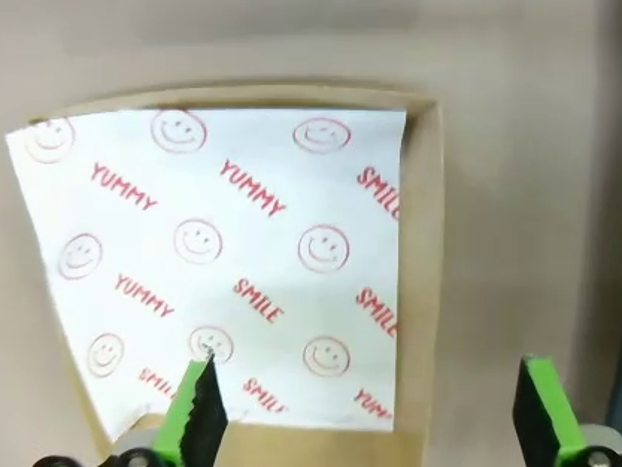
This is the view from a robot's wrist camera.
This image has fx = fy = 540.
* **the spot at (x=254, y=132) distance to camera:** 6.5 in.
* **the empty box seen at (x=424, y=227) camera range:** 7.2 in.
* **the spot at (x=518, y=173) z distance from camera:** 6.8 in.
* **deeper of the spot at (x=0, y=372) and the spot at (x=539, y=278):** The spot at (x=0, y=372).
